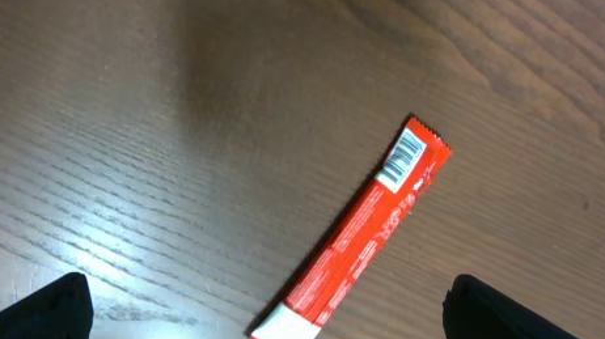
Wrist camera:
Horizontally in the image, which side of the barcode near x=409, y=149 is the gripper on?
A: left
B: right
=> A
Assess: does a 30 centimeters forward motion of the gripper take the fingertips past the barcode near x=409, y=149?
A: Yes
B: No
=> A
